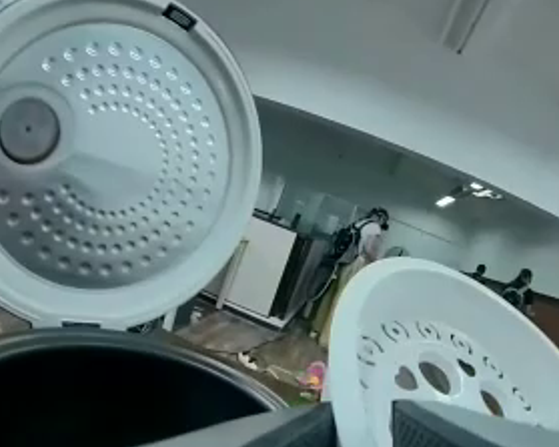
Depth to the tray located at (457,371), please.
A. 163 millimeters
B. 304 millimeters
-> A
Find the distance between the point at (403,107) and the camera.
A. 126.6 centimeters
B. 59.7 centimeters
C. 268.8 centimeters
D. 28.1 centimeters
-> C
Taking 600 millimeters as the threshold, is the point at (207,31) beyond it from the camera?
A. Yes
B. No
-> B
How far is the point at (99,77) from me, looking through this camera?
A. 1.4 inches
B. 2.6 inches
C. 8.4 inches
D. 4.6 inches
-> C
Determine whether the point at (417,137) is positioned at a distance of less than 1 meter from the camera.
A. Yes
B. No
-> B
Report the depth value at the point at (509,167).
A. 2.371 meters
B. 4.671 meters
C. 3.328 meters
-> A
